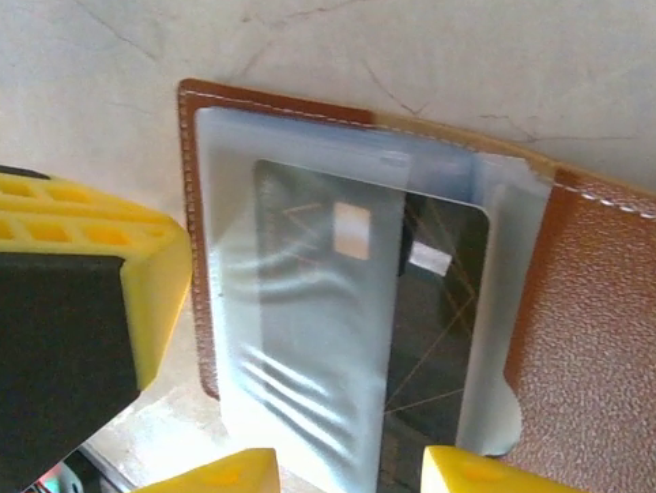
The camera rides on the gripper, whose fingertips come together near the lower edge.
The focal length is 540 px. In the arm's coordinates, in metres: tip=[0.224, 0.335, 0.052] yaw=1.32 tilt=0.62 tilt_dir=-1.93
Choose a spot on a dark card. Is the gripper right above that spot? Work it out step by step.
Dark card: at (436, 312)
Spot straight below the gripper: (433, 386)
Offset right in the picture ≈ 0.000 m
Offset up in the picture ≈ 0.017 m
Picture right, in the arm's axes = (cos(yaw), sin(yaw)) = (cos(1.32), sin(1.32)) = (0.248, 0.969)
Picture up, in the arm's axes = (-sin(yaw), cos(yaw)) = (-0.969, 0.248)
Move = offset right * picture right + offset up * picture up = 0.000 * (0.248, 0.969) + 0.017 * (-0.969, 0.248) = (-0.016, 0.004) m
Goal = tip + move = (0.224, 0.335) + (-0.016, 0.004) = (0.208, 0.339) m
Length of the move = sqrt((-0.016)^2 + 0.004^2) = 0.016 m
Lined up (within 0.02 m)? 0.016 < 0.02, so yes
